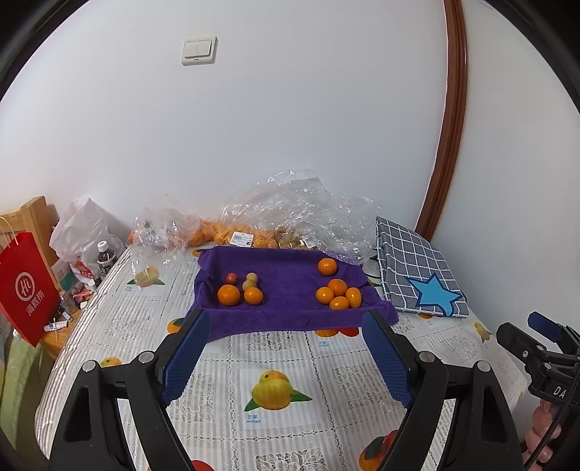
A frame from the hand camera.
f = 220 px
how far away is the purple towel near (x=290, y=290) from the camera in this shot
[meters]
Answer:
0.447 meters
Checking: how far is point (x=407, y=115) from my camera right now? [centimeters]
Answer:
53.2 centimeters
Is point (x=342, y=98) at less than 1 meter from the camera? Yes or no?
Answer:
yes
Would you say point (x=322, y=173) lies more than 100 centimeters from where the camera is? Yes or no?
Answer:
no
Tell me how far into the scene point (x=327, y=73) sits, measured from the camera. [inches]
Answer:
17.9 inches
